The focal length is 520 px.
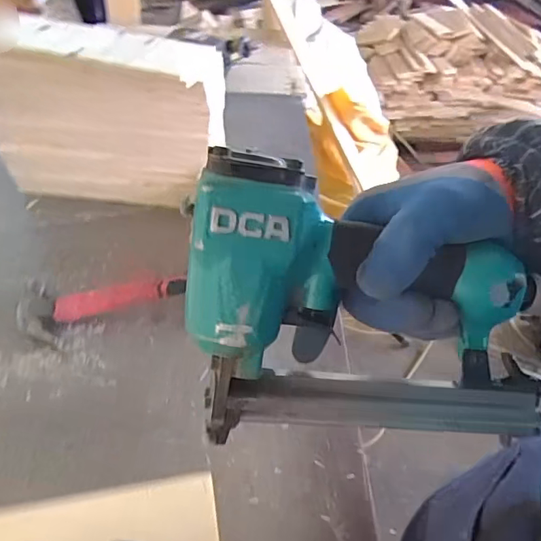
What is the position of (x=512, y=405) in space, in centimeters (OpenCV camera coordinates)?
(15.6, 8.7, 32.3)

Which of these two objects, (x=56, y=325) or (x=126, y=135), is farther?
(x=126, y=135)

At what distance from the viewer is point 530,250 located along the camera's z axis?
1.025 feet

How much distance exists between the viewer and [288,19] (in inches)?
71.88

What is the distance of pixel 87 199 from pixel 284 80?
67.6 cm

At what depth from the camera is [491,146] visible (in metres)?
0.306

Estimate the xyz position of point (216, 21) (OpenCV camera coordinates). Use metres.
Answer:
(-0.194, -0.916, 2.009)

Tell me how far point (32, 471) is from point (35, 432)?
4.6 cm

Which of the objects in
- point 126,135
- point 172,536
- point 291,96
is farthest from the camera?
point 291,96

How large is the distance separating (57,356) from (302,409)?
473mm

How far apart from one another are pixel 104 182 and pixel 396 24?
222.9 centimetres

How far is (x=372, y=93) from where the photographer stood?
2183mm

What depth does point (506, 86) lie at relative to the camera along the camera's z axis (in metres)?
2.495

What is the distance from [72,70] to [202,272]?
0.655 metres

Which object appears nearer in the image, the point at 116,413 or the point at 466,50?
the point at 116,413

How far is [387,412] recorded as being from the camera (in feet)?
1.019

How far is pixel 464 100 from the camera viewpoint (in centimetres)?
249.9

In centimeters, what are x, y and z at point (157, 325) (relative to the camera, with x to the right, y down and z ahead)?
(-14.9, 7.4, 71.1)

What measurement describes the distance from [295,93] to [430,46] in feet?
5.121

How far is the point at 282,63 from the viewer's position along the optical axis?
1.466 meters

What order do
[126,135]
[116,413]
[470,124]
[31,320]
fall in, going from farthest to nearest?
1. [470,124]
2. [126,135]
3. [31,320]
4. [116,413]

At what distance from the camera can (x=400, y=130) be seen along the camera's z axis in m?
2.506

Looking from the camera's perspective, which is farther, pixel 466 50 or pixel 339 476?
pixel 466 50
